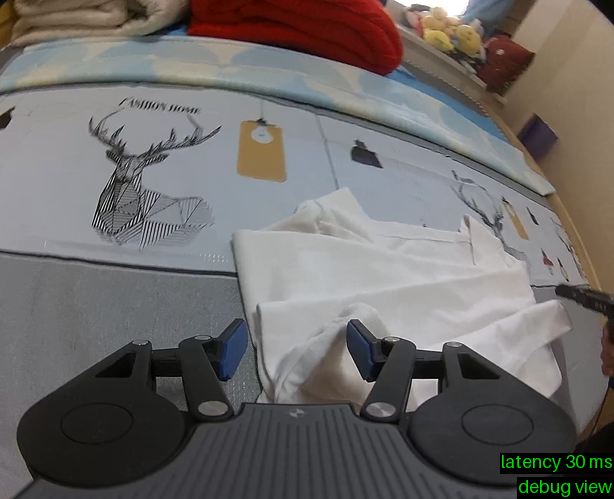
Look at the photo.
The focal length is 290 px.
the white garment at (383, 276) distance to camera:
0.283m
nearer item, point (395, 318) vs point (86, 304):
Point (86, 304)
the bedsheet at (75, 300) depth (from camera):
0.178m
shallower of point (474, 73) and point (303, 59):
Point (303, 59)
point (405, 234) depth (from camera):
0.342m
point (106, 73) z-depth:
0.323m
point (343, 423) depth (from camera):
0.056m
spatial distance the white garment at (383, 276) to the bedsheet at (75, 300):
0.287m
